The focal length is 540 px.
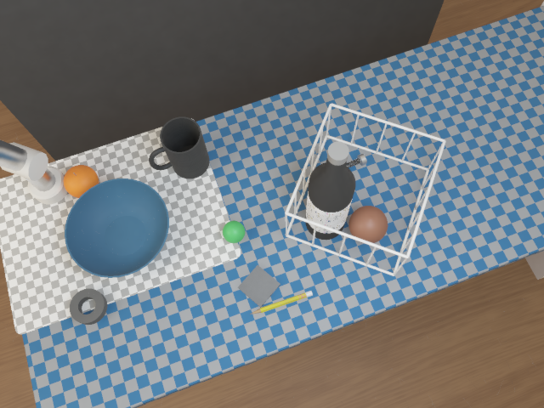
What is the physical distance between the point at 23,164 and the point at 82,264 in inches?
8.02

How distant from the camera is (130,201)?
106.0cm

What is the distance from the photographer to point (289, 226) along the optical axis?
3.427 feet

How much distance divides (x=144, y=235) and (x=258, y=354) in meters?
0.317

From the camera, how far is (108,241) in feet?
3.427

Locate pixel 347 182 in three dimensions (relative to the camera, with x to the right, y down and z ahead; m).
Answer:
(0.117, -0.034, 0.844)

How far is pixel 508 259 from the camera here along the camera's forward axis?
1.016 metres

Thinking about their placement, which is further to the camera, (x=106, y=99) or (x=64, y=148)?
(x=64, y=148)

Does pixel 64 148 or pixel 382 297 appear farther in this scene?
pixel 64 148

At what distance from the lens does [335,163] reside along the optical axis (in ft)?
2.554

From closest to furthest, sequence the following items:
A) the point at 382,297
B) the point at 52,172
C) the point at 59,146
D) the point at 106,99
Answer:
the point at 382,297 < the point at 52,172 < the point at 106,99 < the point at 59,146

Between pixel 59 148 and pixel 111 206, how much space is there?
69.4 cm

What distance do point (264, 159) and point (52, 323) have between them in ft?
1.668

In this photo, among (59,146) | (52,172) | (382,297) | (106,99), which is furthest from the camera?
(59,146)

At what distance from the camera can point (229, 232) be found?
1.006 metres

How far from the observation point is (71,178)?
1035 mm

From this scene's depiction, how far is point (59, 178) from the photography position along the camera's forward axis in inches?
41.83

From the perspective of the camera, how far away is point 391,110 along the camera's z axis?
3.735ft

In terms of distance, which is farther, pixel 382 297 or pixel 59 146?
pixel 59 146

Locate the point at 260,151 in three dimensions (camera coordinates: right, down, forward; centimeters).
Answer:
(-2.3, -10.7, 111.1)

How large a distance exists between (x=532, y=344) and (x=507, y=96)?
2.720ft

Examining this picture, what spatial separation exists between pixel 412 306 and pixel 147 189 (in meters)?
0.965

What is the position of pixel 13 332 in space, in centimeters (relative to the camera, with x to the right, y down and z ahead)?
(-78.6, 39.1, 164.9)
